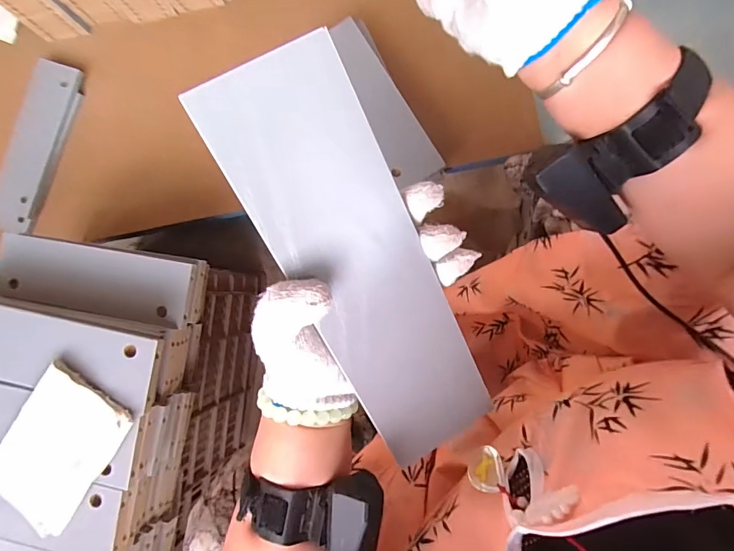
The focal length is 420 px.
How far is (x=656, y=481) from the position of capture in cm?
17.4

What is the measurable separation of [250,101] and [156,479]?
0.515 m

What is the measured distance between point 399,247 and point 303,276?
2.36 inches

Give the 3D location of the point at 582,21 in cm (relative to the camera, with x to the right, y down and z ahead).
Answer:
(11.0, -13.0, 21.5)

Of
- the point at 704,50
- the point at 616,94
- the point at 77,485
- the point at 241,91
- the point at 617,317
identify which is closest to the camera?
the point at 241,91

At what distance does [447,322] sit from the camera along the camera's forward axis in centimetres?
27.8

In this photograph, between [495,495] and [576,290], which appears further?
[576,290]

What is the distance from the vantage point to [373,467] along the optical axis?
37.3cm

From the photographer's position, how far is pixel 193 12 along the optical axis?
72.0cm

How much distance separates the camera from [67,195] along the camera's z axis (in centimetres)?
76.1

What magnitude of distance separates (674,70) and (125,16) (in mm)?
827

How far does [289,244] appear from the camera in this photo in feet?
0.774

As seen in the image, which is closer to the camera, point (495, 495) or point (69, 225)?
point (495, 495)

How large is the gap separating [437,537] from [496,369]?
0.909ft

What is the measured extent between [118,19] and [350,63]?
0.446 m

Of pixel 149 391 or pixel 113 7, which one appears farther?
pixel 113 7

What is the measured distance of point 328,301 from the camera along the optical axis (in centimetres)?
22.9

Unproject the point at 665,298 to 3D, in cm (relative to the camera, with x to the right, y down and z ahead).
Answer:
(23.6, 1.8, 33.4)

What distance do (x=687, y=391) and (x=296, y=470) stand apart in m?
0.227

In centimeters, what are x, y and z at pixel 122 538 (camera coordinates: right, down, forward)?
(-27.1, 29.2, 46.7)

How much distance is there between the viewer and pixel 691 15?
0.803m

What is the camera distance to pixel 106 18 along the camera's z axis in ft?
2.377

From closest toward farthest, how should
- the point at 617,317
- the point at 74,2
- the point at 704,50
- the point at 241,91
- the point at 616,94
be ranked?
the point at 241,91, the point at 616,94, the point at 617,317, the point at 74,2, the point at 704,50
